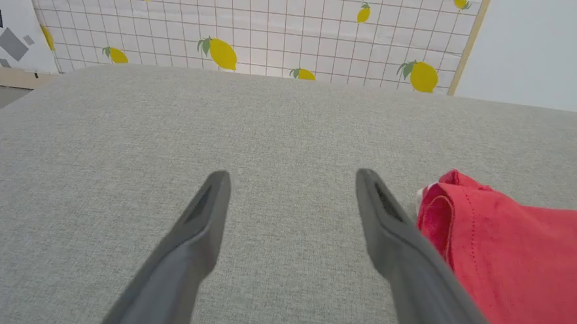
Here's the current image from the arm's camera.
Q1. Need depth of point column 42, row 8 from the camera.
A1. 0.906 m

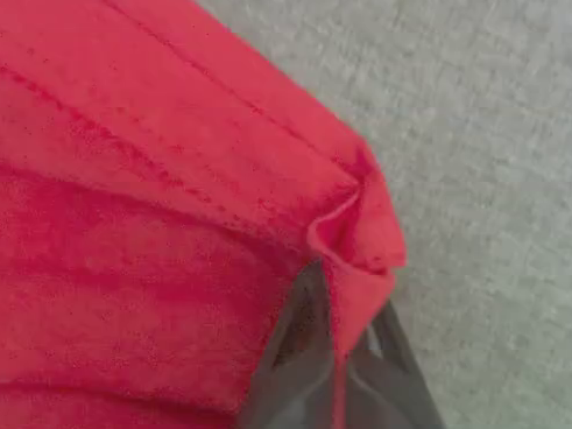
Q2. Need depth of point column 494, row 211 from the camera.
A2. 0.097 m

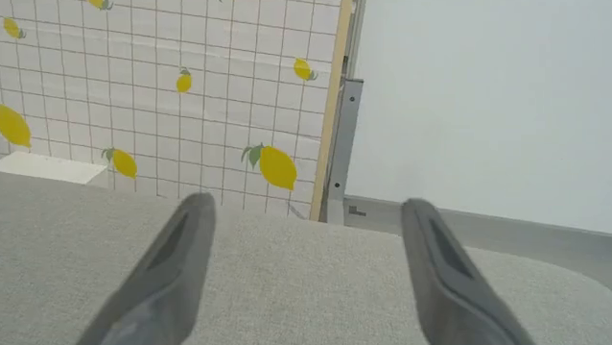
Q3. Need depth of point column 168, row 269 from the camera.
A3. 0.085 m

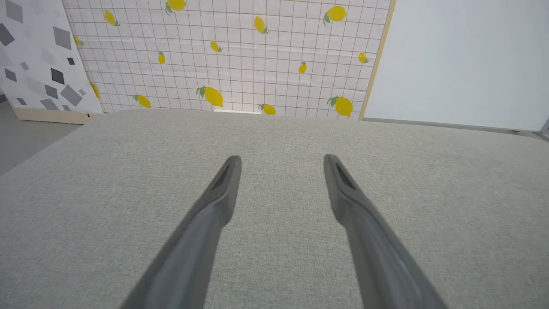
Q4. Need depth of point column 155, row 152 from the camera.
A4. 0.304 m

